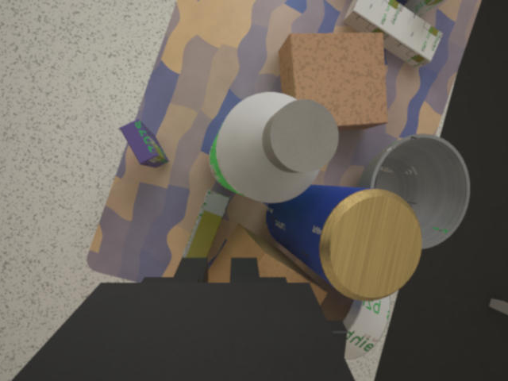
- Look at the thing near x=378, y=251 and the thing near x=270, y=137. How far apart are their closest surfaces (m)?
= 0.014
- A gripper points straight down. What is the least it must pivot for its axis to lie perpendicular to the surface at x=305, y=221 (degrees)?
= 90
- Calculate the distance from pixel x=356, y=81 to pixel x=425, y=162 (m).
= 0.108
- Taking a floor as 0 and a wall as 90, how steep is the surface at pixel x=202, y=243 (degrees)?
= 0
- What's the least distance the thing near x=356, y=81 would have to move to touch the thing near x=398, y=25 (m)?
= 0.015
